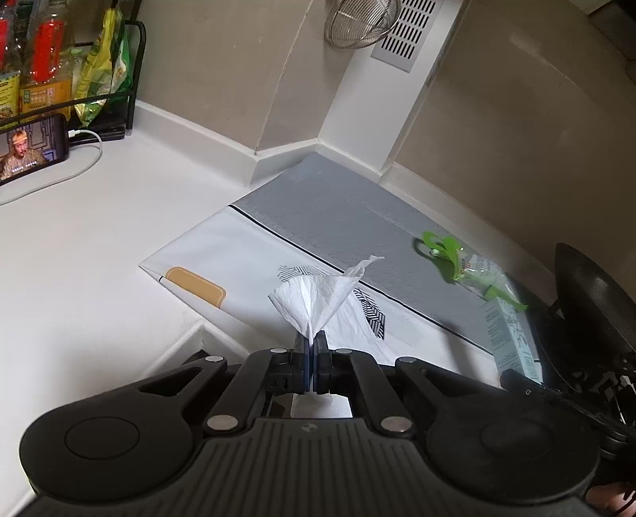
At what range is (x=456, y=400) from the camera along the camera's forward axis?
6.5cm

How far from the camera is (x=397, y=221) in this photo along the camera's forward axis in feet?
1.667

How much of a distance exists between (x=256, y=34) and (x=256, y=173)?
21.1 centimetres

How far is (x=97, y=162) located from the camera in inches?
13.74

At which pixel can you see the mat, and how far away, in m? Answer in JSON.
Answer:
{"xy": [338, 214], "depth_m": 0.447}

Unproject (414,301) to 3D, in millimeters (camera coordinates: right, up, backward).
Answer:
(132, -45, -363)

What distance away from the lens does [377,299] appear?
1.100 ft

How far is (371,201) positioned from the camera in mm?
517

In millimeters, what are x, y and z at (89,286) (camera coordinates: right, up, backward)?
(-202, -19, -212)

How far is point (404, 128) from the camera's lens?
545 millimetres

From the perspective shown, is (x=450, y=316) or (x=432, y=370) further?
(x=450, y=316)

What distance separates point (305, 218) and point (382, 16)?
1.163ft

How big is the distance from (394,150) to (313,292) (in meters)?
0.531

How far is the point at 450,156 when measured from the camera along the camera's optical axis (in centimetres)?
60.7

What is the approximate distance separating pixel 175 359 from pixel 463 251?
1.464 ft

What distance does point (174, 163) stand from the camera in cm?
41.3

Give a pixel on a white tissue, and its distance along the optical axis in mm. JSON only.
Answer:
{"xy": [313, 298], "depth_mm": 143}

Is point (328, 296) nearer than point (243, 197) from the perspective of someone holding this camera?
Yes

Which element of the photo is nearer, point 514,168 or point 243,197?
point 243,197

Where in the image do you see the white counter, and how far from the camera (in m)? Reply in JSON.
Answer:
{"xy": [80, 238], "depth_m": 0.243}
